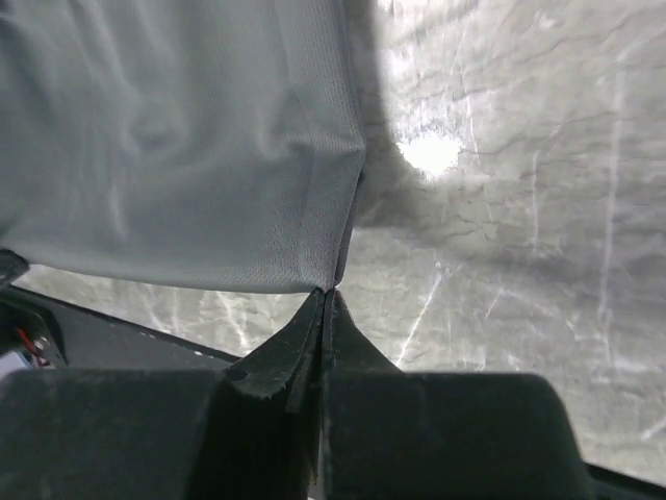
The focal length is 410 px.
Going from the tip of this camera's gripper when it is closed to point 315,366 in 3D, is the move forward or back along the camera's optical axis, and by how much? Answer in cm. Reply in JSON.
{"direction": "back", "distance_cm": 6.4}

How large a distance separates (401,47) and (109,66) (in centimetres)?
15.6

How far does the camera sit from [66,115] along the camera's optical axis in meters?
0.240

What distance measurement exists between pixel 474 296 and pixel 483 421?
146 mm

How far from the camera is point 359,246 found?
0.614 feet

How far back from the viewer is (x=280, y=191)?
0.573 ft

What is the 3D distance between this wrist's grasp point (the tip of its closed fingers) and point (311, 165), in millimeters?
56

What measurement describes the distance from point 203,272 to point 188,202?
38 millimetres

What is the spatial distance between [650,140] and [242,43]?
14.8cm

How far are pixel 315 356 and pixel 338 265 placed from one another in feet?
0.233

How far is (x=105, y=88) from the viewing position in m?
0.216

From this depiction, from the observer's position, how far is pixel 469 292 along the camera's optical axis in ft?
0.559

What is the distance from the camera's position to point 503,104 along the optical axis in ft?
0.438

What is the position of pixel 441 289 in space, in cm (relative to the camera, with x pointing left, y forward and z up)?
(-4.3, 17.6, -1.8)

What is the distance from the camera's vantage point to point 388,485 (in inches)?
1.13

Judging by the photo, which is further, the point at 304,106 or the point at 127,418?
the point at 304,106

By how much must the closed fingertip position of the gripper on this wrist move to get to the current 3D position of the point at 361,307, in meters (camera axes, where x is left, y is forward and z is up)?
(-0.015, 0.054, -0.011)

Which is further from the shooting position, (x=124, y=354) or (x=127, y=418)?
(x=124, y=354)

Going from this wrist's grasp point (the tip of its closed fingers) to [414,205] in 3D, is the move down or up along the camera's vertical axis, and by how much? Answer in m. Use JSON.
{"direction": "up", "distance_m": 0.035}

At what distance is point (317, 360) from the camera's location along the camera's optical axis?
8.9cm

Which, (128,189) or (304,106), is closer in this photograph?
(304,106)

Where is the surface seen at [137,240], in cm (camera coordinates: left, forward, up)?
(10.9, 21.8, 0.4)

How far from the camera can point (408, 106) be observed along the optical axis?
149mm

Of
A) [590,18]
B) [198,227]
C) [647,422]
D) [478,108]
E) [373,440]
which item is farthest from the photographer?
[198,227]

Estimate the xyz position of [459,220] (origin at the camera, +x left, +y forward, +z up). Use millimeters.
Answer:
(-46, 159, 11)

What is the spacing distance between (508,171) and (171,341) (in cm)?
27.3

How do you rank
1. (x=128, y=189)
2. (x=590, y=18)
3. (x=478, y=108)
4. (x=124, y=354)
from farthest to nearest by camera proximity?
(x=124, y=354) → (x=128, y=189) → (x=478, y=108) → (x=590, y=18)
